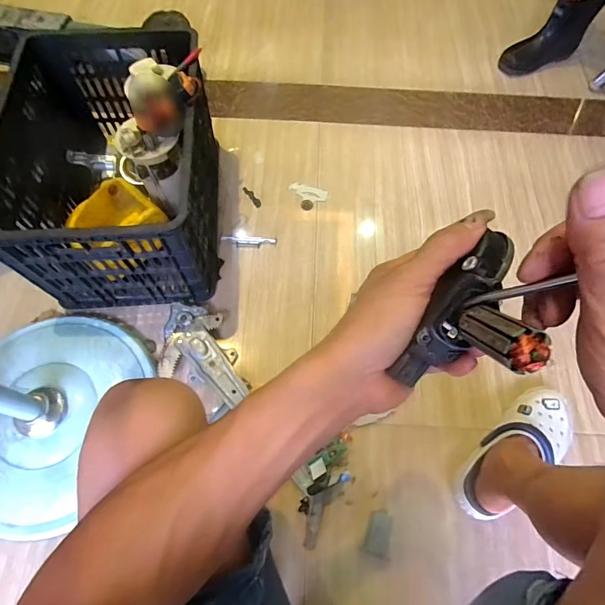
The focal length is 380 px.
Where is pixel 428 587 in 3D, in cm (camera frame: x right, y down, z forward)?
(20.7, 46.8, 62.2)

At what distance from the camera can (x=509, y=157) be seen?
3.268 feet

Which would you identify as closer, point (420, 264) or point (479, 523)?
point (420, 264)

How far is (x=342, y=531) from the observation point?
0.653 metres

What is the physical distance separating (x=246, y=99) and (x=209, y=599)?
3.622 ft

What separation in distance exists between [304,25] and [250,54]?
21.0 cm

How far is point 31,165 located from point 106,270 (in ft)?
0.859

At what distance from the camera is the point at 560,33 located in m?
1.049

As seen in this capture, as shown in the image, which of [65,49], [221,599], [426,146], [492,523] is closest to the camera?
[221,599]

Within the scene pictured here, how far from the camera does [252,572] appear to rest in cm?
31.2

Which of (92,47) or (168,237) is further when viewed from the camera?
(92,47)

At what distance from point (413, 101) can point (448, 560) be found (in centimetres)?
106.5

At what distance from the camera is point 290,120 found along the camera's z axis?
39.81 inches

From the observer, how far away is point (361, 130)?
3.338ft

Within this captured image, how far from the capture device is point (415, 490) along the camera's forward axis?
68.9cm

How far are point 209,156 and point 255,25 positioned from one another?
0.635m

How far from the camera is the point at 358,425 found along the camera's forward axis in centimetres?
71.6

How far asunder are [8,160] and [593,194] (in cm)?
82.0

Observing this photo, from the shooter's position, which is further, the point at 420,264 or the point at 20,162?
the point at 20,162

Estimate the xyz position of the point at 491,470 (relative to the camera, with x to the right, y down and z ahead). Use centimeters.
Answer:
(30.5, 27.2, 61.8)

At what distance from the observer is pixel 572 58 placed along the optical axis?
1.119 m

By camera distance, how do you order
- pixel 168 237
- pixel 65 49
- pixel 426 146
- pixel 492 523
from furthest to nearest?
pixel 426 146 > pixel 65 49 > pixel 492 523 > pixel 168 237

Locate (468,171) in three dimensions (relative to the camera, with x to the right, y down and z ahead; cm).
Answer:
(41.7, -32.9, 96.8)
